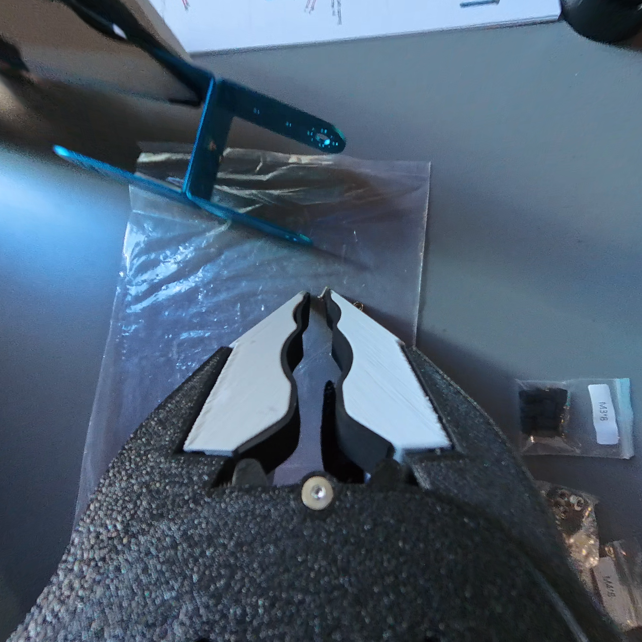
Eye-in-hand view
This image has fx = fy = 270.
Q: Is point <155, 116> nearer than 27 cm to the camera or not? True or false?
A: true
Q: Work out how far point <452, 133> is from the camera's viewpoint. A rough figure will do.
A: It's 16 cm away.
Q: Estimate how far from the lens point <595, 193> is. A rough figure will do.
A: Roughly 15 cm from the viewpoint.
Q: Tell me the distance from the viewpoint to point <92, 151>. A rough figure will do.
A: 17 cm.
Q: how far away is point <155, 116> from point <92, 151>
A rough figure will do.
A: Best guess: 4 cm.
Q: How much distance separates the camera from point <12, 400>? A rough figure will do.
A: Point <12, 400> sits about 16 cm away.
